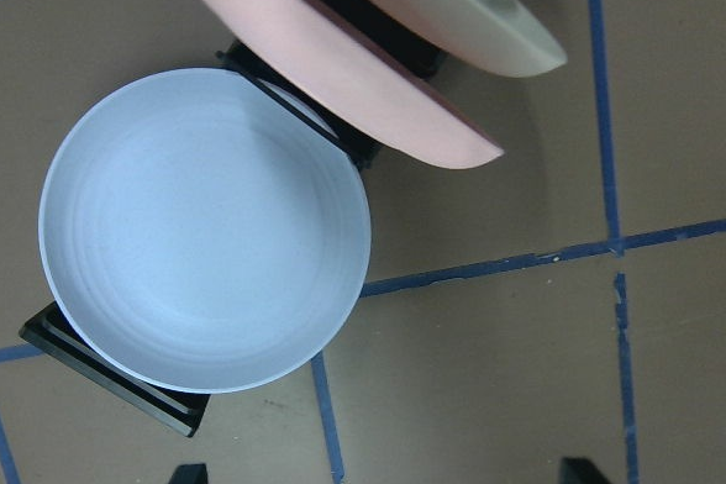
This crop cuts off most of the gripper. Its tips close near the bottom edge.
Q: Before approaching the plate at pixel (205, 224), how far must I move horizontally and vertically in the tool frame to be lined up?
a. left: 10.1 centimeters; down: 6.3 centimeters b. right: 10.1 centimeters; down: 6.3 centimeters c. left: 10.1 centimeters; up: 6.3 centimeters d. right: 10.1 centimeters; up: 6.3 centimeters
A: c
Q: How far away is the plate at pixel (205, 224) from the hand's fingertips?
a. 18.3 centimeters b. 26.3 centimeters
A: b
